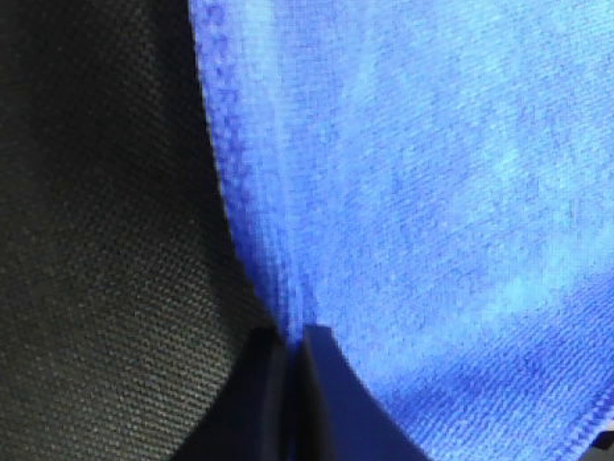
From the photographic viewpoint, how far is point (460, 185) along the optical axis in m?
0.174

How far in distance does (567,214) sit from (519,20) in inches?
2.36

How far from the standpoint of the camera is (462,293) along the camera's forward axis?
0.592 ft

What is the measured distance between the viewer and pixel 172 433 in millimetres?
163

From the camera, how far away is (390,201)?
16.2 cm

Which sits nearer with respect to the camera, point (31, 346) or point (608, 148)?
point (31, 346)

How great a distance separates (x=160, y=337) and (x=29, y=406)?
3.1cm

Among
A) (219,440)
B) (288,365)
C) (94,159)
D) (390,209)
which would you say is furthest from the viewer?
(390,209)

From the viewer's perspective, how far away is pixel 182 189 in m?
0.144

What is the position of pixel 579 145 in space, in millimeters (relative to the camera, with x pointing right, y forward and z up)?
(79, 194, 25)

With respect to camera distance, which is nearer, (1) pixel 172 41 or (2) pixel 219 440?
(2) pixel 219 440

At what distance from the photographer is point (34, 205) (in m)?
0.128

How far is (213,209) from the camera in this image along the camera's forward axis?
150 mm

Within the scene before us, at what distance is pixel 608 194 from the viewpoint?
20.3cm

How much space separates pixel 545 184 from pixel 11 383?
14.8cm

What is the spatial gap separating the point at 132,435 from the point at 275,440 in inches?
3.28

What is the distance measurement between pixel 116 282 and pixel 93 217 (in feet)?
0.053

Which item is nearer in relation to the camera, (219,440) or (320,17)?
(219,440)

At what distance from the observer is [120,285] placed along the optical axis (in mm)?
143

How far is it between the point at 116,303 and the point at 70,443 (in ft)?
0.113

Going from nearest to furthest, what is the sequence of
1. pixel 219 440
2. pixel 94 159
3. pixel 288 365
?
1. pixel 219 440
2. pixel 288 365
3. pixel 94 159

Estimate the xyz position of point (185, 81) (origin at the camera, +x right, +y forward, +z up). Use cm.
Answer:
(-2.6, 13.6, 3.2)

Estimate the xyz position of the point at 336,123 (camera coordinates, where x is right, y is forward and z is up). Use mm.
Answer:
(7, 147, 24)
